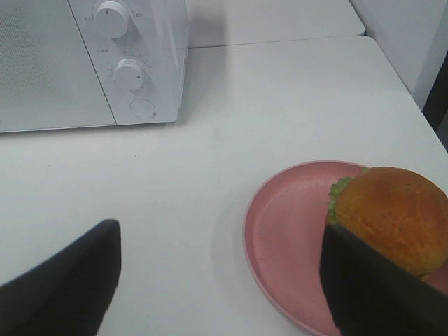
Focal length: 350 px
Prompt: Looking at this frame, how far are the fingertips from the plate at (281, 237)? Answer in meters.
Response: 0.286

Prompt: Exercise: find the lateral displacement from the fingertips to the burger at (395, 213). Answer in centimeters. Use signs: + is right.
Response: +14.1

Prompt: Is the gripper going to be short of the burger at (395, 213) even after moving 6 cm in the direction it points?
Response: yes

